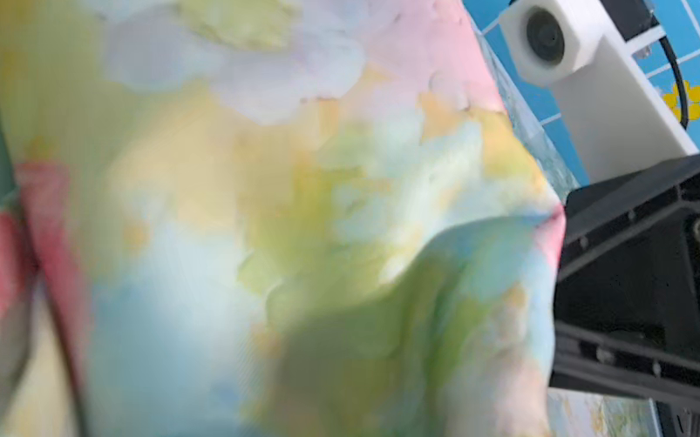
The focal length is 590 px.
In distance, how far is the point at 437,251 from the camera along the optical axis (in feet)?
0.34

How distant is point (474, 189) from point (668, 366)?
80 mm

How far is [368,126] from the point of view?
0.11 m

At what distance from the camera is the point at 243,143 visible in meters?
0.10

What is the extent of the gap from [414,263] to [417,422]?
0.080 ft

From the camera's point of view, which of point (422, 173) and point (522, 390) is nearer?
point (522, 390)

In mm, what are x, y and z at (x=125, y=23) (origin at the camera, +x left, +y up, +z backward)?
(36, 31, -102)

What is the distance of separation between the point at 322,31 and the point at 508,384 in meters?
0.07

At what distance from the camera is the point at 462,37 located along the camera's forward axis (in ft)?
0.43

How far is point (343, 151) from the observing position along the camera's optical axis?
10.7 centimetres

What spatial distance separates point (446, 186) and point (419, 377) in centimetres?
3.3

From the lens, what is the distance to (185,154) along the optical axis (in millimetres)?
99

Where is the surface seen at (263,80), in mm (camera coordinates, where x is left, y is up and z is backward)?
(14, 23, -106)

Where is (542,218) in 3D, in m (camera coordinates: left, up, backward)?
(-0.038, 0.000, -0.110)

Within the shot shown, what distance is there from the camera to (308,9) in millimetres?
119

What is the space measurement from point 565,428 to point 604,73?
0.18m

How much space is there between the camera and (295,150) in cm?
10.5

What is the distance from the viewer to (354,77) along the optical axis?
4.48 inches

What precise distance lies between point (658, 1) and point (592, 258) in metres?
0.49
